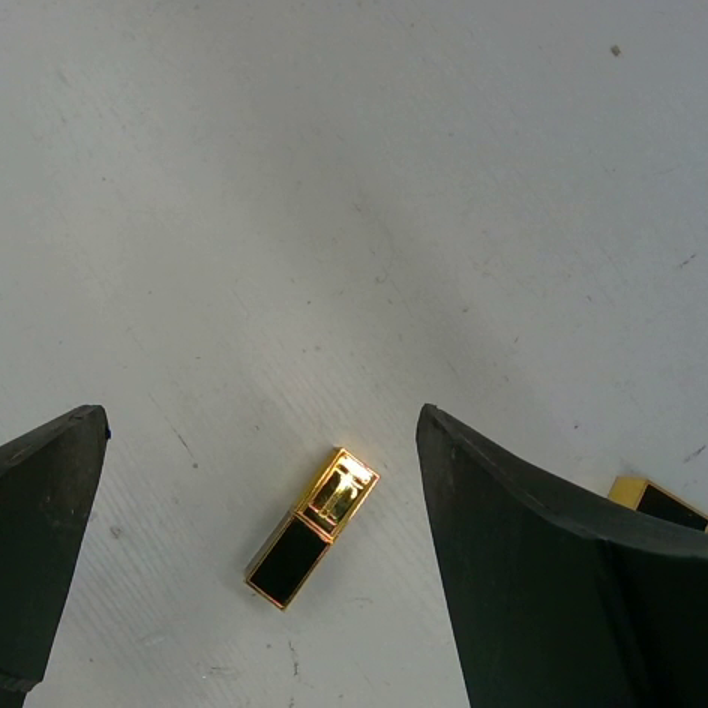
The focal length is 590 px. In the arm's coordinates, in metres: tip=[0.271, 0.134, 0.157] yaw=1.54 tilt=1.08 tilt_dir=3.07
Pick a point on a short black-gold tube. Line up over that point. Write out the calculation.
Short black-gold tube: pixel (309, 534)
Going straight down, the gripper lands at: (247, 444)
Gap right in the picture ≈ 0.028 m
Gap up in the picture ≈ -0.041 m
Picture right, in the arm's axes = (cos(yaw), sin(yaw)) = (cos(1.54), sin(1.54)) = (0.031, 1.000)
Picture up, in the arm's axes = (-sin(yaw), cos(yaw)) = (-1.000, 0.031)
Move = gap right × picture right + gap up × picture up = 0.028 × (0.031, 1.000) + (-0.041) × (-1.000, 0.031) = (0.042, 0.027) m
Goal = tip + move = (0.271, 0.134) + (0.042, 0.027) = (0.313, 0.161) m
Distance to move = √(0.042² + 0.027²) = 0.050 m
Already lined up (within 0.02 m)? 0.050 ≥ 0.02, so no
